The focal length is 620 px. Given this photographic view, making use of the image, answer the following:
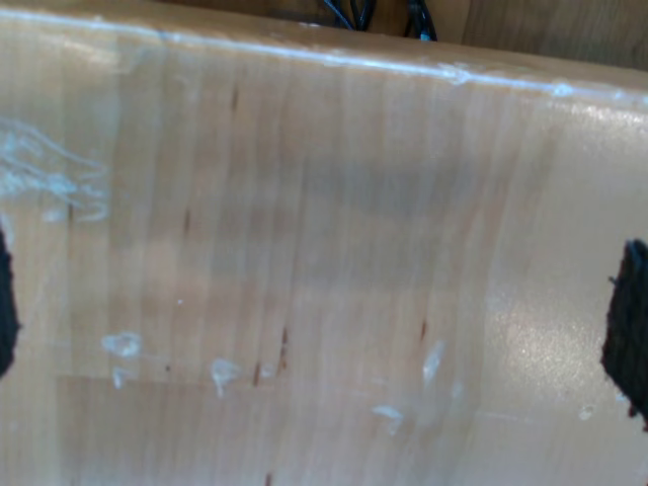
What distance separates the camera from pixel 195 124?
3.87 inches

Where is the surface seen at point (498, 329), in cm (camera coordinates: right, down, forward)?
(3.1, 1.7, 11.5)

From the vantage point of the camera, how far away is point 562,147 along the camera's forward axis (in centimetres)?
10.3

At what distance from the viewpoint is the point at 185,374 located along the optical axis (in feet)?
0.38

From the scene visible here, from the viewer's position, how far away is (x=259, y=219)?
4.13 inches

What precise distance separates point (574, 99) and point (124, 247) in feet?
0.26

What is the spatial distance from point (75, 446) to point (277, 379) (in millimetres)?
42

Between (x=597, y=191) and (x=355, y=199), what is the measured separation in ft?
0.14

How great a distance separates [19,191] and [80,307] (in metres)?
0.02

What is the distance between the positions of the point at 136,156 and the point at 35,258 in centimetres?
2.6

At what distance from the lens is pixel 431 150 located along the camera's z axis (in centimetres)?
10.2

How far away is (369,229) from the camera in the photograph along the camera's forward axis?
107 millimetres

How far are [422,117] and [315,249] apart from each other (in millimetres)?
29

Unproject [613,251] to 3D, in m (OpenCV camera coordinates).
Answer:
(0.050, 0.002, 0.110)

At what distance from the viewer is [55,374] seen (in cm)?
11.4

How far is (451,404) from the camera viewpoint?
12.1 centimetres

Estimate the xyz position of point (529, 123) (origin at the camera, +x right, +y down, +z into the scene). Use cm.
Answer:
(3.2, -1.9, 10.1)

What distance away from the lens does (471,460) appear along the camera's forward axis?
4.99 inches
